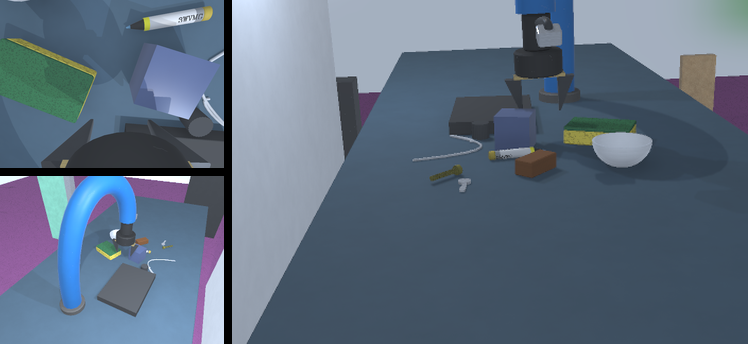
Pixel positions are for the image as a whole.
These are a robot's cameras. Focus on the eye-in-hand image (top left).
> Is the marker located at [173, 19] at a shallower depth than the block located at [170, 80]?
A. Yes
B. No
B. No
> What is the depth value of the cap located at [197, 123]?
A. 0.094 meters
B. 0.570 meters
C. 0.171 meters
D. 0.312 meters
C. 0.171 meters
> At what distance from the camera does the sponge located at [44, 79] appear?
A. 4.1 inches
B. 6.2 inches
B. 6.2 inches
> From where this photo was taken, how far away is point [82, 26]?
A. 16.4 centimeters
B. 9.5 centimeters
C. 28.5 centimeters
A. 16.4 centimeters
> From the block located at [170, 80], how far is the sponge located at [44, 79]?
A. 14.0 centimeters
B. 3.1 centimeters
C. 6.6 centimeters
A. 14.0 centimeters
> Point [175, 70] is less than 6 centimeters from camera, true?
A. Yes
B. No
B. No
